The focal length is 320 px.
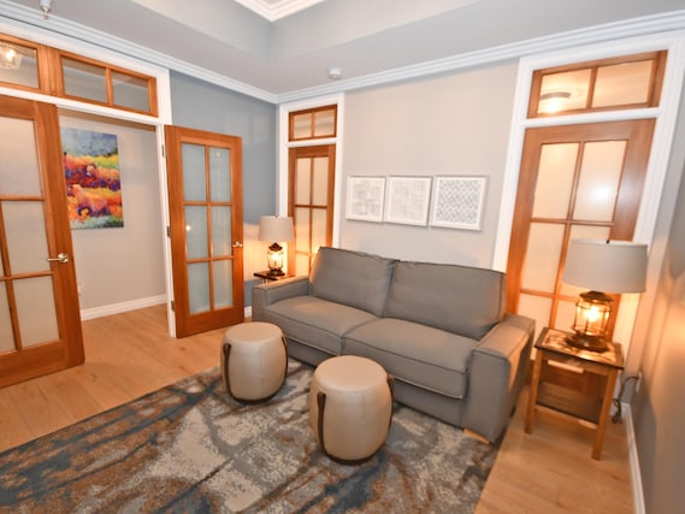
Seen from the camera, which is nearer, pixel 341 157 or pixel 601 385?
pixel 601 385

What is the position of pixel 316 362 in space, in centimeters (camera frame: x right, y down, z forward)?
(-22, 87, 261)

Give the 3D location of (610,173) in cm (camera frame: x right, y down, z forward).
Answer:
(179, -55, 216)

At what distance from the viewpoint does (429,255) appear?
289 cm

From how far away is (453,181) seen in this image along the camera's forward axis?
2695 millimetres

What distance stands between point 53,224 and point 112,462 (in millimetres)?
1804

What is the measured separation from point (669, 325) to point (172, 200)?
3.60m

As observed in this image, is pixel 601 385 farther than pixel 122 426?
Yes

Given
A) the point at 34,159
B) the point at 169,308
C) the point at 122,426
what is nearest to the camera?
the point at 122,426

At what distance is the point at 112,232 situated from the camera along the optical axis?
3.69m

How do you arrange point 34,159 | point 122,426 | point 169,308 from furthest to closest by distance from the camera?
point 169,308 → point 34,159 → point 122,426

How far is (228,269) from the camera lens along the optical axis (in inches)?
139

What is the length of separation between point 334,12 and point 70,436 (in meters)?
3.28

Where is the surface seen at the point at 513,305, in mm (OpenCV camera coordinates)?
(1366, 386, 2582)

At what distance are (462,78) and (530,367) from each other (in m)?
2.36

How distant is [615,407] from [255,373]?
247 centimetres

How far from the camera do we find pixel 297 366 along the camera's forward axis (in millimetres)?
2706

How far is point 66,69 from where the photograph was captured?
2.70 metres

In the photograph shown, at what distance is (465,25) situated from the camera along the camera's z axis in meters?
2.09

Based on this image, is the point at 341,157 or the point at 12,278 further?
the point at 341,157

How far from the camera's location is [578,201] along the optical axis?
7.46 ft

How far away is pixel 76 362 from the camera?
259 cm

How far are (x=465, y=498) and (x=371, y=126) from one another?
290 cm
